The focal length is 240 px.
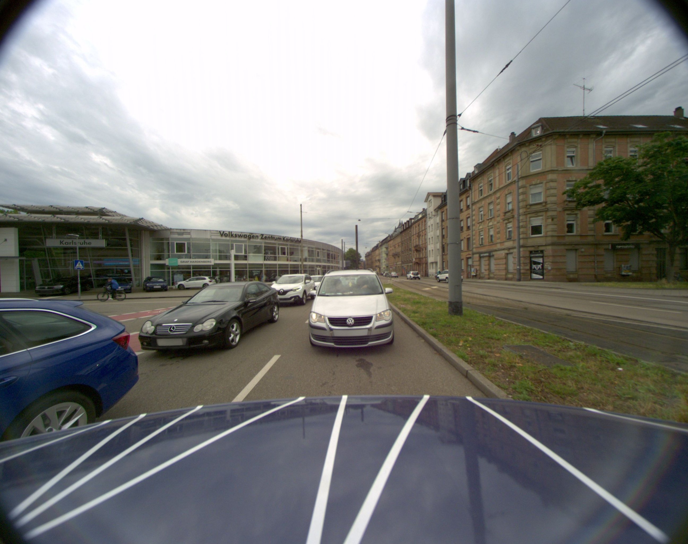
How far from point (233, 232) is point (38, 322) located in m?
32.5

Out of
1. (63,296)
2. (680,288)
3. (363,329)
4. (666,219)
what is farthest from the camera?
(63,296)

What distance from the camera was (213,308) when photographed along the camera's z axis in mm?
5636

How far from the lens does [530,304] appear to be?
11.0m

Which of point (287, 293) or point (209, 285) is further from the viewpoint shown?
point (209, 285)

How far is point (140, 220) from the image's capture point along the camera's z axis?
2376cm

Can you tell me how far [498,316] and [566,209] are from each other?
25204 millimetres

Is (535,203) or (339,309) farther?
(535,203)

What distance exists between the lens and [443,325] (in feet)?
21.3

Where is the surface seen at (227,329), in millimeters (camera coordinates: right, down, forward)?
(-2500, 1155, 5127)

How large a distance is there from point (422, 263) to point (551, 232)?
3653cm

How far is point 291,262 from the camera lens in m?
37.7

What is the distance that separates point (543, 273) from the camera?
25839mm

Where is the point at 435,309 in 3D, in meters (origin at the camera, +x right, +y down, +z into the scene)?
(3.57, 1.36, 9.60)

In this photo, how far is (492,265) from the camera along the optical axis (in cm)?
3322

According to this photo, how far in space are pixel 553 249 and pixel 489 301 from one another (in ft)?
64.2

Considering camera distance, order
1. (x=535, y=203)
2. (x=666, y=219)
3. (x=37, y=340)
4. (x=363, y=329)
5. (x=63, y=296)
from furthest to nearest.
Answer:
(x=535, y=203) → (x=63, y=296) → (x=666, y=219) → (x=363, y=329) → (x=37, y=340)

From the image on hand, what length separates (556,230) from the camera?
25.1m

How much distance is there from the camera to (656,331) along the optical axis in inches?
244

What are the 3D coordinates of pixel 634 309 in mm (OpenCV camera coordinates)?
(11494, 1391, 9590)

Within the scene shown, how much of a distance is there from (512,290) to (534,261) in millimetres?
18990

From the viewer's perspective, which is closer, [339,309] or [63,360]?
[63,360]

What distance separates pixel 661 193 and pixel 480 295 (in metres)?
14.3
